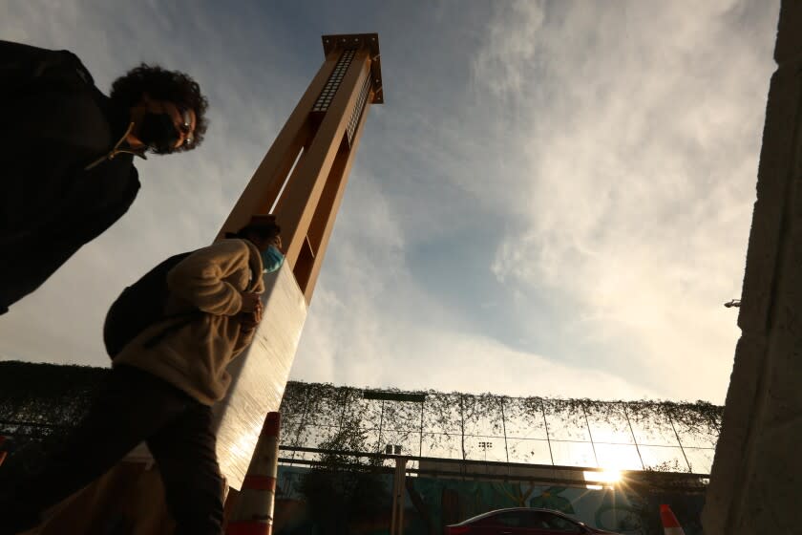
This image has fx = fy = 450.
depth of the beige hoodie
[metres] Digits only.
1.68
